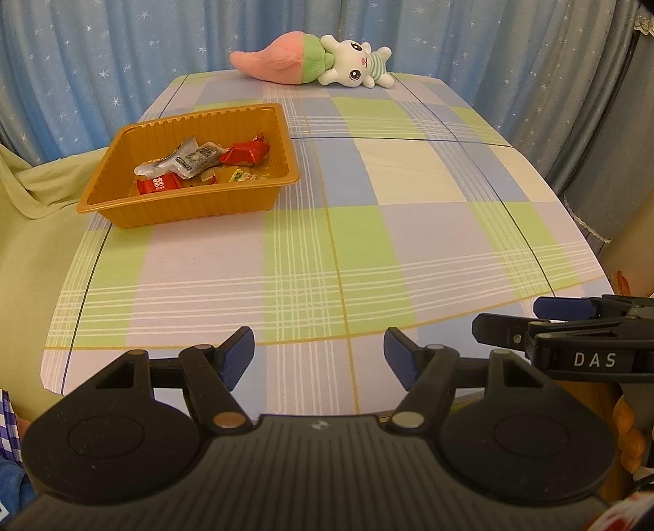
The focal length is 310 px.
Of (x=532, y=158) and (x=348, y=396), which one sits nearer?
(x=348, y=396)

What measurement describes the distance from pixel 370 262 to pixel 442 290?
0.293 feet

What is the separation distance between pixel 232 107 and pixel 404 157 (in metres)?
0.29

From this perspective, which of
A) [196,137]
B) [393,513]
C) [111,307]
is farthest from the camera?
[196,137]

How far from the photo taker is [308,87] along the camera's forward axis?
0.64 meters

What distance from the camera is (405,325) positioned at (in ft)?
0.97

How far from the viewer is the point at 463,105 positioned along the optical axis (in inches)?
26.30

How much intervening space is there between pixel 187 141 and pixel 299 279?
28.4 centimetres

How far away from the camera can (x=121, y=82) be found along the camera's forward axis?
2.318 feet

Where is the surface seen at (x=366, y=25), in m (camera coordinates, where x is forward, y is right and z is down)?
(0.730, 0.145, -0.723)

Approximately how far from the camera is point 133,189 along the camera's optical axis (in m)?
0.40

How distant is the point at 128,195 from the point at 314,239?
0.957ft

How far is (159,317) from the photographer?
0.28 meters

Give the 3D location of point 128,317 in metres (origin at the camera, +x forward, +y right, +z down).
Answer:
(0.276, -0.205, 0.063)

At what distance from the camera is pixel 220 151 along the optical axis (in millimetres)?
418

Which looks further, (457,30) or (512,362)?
(457,30)

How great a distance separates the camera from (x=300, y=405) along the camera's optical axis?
0.24 m
